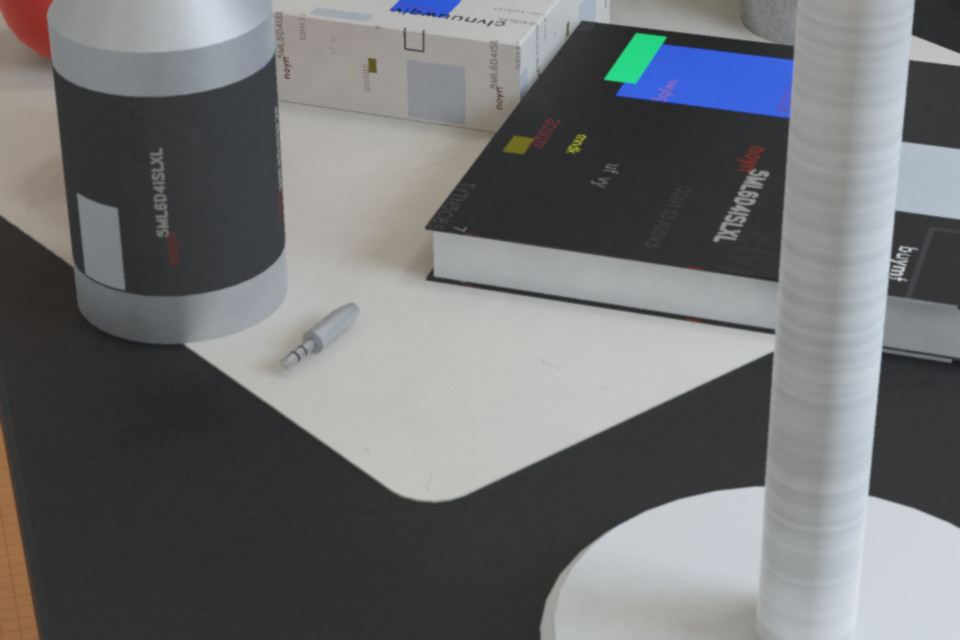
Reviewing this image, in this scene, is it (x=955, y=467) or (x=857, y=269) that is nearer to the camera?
(x=857, y=269)

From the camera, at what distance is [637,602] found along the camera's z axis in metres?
0.507

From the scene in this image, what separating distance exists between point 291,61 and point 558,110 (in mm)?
98

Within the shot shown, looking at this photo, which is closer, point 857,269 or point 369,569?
point 857,269

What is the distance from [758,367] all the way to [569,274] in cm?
6.3

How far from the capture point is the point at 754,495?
54.3 centimetres

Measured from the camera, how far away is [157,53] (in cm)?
58.9

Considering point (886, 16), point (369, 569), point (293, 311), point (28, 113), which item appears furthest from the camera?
point (28, 113)

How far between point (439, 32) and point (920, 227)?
0.176 m

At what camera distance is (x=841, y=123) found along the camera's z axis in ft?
1.402

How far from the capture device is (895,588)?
510 mm

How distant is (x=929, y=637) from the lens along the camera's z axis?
49.5 cm

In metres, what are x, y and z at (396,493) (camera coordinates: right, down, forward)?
(-0.021, 0.043, 0.569)

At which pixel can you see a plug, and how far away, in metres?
[322,334], 0.625 metres

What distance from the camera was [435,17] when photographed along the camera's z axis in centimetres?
74.9

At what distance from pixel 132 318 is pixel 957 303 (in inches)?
8.83

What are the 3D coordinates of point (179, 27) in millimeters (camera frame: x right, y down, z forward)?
(-77, -75, 591)

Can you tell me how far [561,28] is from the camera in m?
0.771
